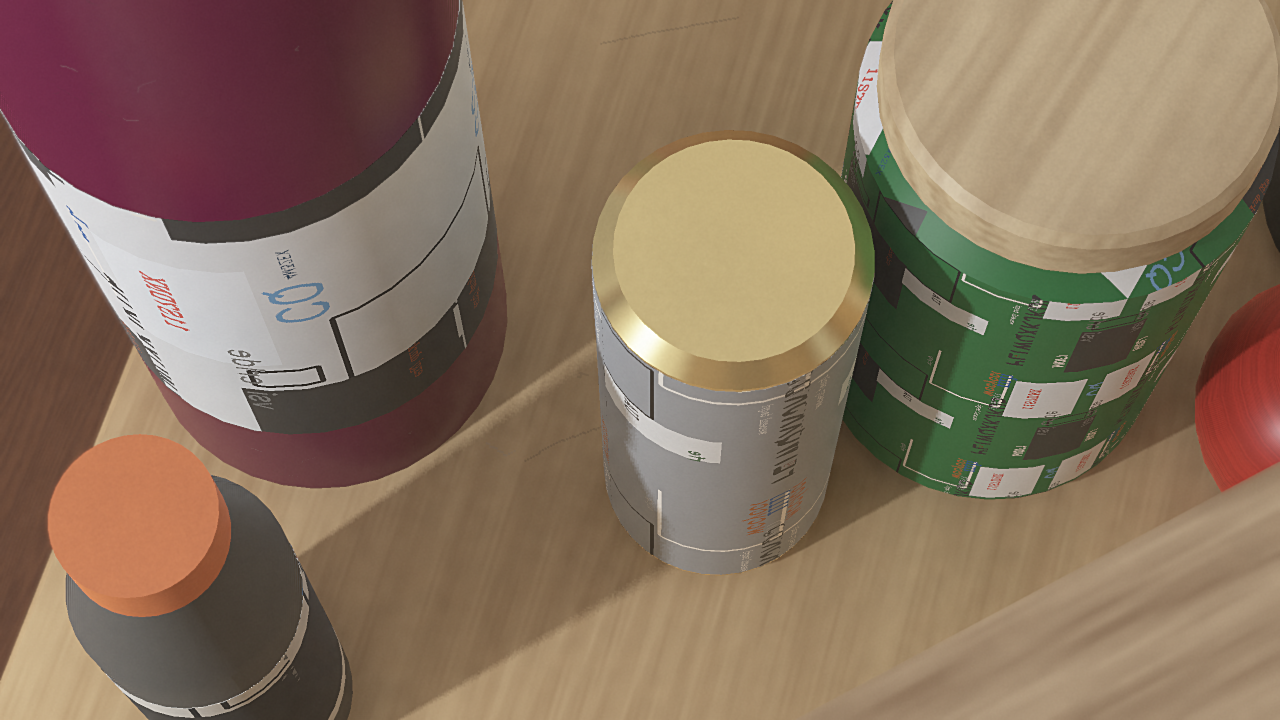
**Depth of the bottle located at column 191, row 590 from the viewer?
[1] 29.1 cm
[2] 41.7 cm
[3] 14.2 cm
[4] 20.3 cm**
[2]

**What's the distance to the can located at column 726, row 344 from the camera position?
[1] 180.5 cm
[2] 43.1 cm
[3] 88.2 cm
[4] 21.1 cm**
[2]

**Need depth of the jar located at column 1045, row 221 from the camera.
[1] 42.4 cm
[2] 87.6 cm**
[1]

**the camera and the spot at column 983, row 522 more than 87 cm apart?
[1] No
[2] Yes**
[1]

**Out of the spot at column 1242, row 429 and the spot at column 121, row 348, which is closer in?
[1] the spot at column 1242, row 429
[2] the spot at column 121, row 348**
[1]

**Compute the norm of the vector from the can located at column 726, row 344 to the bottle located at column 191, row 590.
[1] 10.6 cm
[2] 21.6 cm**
[1]

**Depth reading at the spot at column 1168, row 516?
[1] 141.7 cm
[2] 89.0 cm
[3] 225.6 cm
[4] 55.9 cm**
[4]

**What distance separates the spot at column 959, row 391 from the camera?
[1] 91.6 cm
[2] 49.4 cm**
[2]

